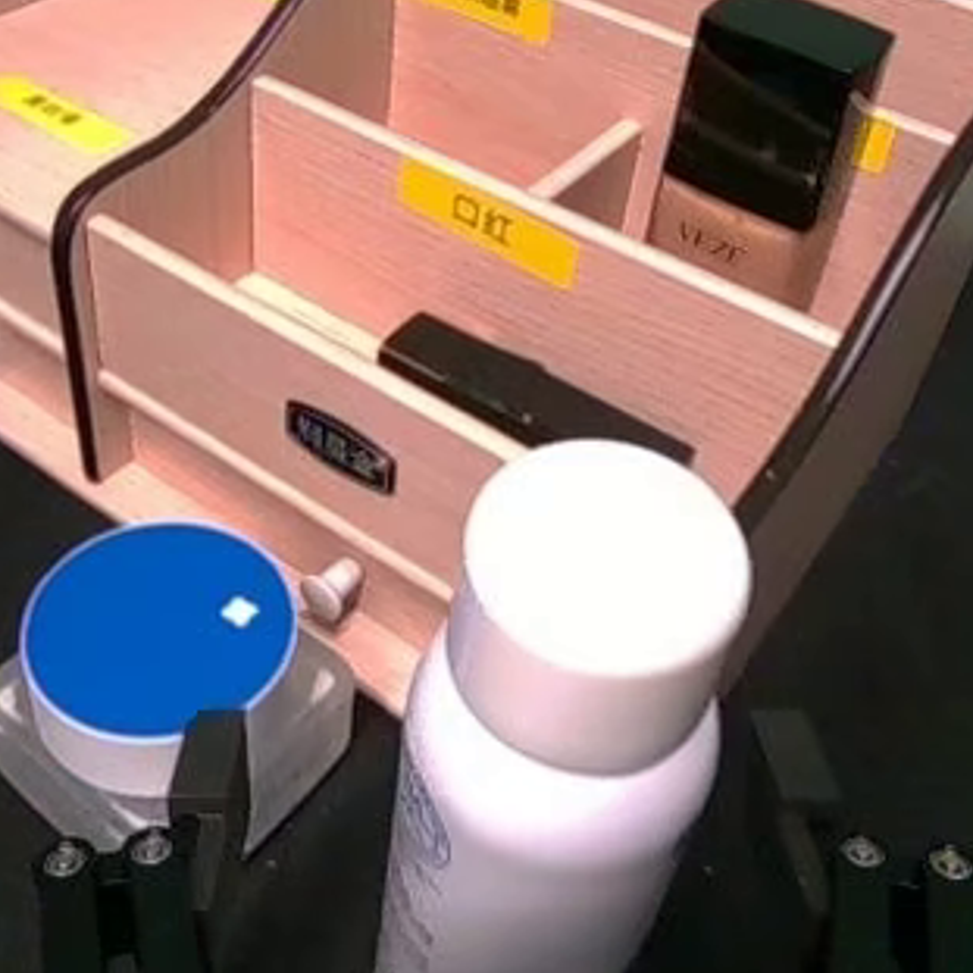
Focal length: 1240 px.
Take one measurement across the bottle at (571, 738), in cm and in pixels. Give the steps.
Physical size ≈ 4.0 cm
Endpoints: (409, 708), (713, 766)
Size in the image = √((713 − 409)² + (766 − 708)²) = 309 px
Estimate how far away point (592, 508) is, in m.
0.151
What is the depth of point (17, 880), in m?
0.255
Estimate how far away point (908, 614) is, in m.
0.329
